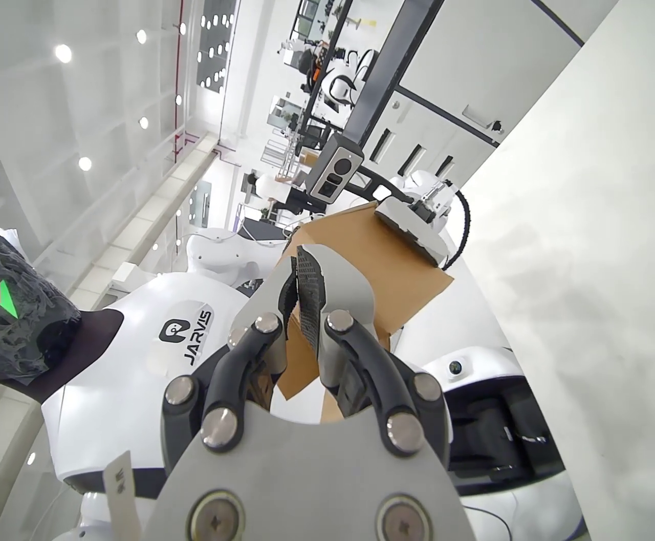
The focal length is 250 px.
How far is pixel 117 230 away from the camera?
15.846 ft

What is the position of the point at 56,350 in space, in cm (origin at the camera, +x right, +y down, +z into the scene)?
(-33.3, 11.0, 28.8)

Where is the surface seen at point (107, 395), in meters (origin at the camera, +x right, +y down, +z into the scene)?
(-0.230, 0.143, 0.252)

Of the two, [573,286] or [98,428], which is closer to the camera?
[98,428]

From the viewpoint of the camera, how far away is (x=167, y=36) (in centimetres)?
473.9

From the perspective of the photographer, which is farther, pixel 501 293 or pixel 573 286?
pixel 501 293

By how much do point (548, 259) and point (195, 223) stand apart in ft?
24.026

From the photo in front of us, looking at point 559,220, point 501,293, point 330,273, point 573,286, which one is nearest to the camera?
point 330,273

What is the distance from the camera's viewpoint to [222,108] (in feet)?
20.042

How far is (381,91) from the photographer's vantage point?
0.806 metres

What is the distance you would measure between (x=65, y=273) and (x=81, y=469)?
5.493 m

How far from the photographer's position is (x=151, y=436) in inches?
9.35

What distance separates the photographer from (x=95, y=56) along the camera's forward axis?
349.9 cm

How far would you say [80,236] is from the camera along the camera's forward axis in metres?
4.082

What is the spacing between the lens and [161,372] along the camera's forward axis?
26.2 centimetres

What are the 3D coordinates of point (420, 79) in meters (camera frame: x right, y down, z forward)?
(0.319, -0.582, 0.742)

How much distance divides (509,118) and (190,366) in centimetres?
117.5

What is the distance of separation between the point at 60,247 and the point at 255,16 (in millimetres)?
5776

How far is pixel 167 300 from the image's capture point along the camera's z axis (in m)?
0.327

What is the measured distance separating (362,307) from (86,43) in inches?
229.89

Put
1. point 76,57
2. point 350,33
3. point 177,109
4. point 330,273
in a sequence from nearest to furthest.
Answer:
point 330,273 → point 76,57 → point 350,33 → point 177,109

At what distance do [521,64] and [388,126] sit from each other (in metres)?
0.452

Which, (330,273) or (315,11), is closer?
(330,273)
